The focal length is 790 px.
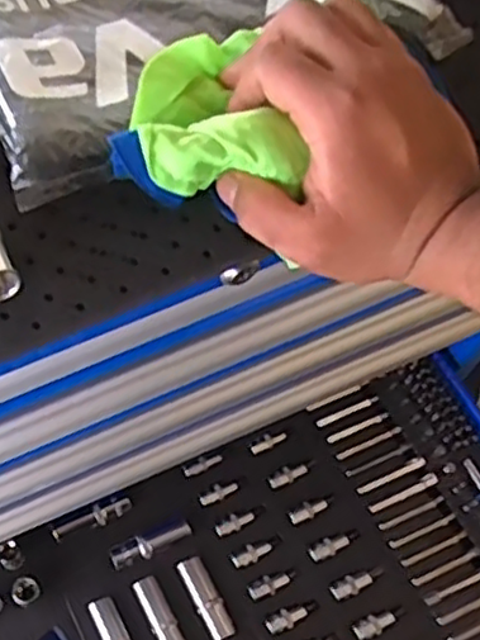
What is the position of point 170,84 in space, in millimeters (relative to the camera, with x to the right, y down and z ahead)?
(-37, -113, 412)

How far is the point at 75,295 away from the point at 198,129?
0.094m

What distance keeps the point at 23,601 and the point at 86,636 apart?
65mm

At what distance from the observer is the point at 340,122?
0.371 m

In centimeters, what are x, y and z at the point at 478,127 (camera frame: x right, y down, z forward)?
(12.2, -9.7, 46.7)

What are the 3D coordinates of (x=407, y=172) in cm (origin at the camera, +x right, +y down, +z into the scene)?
(7.1, -6.1, 37.9)

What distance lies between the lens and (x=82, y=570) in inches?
26.76

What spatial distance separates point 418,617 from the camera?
70.6cm

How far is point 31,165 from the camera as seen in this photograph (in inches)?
15.12

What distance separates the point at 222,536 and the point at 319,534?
0.092 m

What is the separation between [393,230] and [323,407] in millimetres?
442

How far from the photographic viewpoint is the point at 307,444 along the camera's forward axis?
0.779 metres

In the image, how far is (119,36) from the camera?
445mm

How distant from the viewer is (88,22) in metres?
0.448

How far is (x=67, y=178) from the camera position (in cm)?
38.9

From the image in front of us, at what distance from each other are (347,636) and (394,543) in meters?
0.102

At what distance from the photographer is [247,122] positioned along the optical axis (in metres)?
0.378
